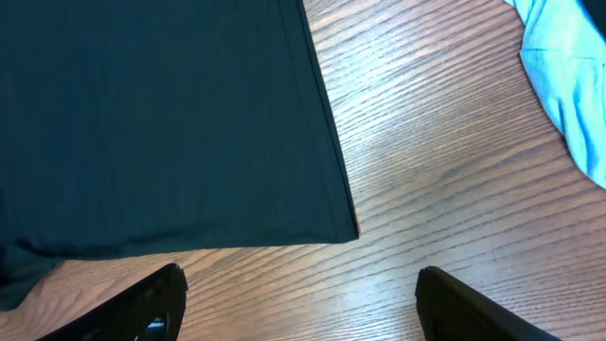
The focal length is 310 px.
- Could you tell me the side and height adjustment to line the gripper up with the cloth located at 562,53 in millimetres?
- right: 176 mm; up: 57 mm
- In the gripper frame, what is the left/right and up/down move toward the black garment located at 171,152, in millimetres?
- left: 142 mm; down: 51 mm
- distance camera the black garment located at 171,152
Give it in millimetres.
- 336 mm
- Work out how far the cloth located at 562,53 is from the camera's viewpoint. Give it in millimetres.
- 205 mm
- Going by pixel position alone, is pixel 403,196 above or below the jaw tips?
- above
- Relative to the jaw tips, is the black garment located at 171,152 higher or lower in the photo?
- higher
